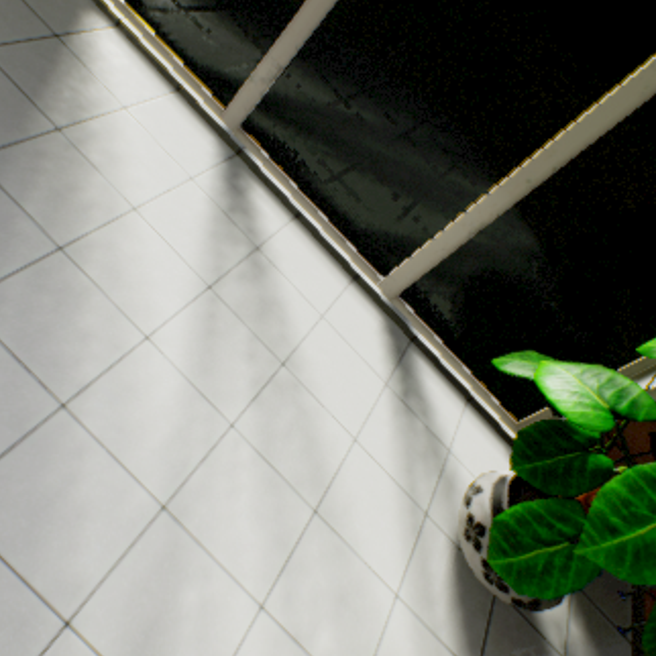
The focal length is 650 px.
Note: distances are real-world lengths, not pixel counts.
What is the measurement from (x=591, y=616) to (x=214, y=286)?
8.83ft

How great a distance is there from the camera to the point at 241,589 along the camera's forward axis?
2301 mm

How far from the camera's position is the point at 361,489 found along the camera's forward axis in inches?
117

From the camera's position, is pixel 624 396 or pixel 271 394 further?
pixel 271 394

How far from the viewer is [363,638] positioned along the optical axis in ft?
8.35

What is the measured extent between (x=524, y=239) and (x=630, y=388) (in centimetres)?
124

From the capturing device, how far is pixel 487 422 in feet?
13.2

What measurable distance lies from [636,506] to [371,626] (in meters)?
1.09

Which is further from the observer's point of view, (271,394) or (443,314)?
(443,314)

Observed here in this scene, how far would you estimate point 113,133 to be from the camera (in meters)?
3.15

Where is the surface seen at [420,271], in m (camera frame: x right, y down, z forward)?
(0.52, -0.33, 3.84)

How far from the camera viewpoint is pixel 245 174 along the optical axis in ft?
12.2

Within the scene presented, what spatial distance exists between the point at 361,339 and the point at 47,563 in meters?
2.09

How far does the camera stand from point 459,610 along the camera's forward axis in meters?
2.98

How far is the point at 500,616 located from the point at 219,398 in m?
1.71

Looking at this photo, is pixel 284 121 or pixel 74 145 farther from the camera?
pixel 284 121

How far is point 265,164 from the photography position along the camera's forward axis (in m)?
3.92

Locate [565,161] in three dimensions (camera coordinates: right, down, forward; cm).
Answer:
(115, -82, 328)

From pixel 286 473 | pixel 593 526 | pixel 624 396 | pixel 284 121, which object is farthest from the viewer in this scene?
pixel 284 121

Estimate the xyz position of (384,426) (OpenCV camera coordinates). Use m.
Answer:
(0.27, 0.50, 3.33)

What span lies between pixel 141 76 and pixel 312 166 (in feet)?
3.55

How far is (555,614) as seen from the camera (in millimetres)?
3433

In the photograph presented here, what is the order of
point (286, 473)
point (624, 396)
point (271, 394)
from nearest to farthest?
point (624, 396) < point (286, 473) < point (271, 394)
